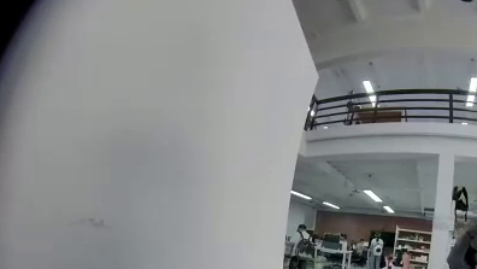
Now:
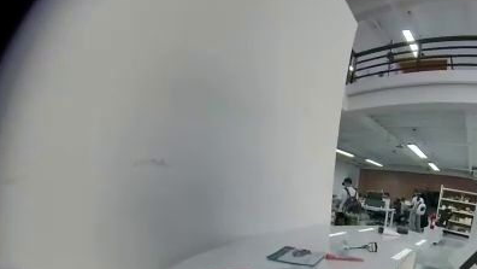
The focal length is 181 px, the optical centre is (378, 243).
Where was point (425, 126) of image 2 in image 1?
[380, 172]
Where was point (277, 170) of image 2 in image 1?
[224, 232]
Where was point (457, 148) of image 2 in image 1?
[409, 193]
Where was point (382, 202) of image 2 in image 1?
[339, 244]
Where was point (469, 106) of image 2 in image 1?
[420, 156]
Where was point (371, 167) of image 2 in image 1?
[328, 209]
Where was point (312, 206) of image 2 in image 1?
[262, 268]
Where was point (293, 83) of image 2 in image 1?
[245, 138]
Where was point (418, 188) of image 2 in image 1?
[375, 230]
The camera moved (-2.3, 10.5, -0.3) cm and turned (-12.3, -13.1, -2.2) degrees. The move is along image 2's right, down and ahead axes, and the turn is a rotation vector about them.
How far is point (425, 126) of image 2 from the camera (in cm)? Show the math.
Same point in image 1: (380, 172)
Lens distortion: too large to triangulate
Depth by eye ≈ 341.4 cm
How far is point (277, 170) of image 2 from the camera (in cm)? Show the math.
Same point in image 1: (224, 232)
Lens distortion: too large to triangulate
Depth by eye ≈ 66.0 cm
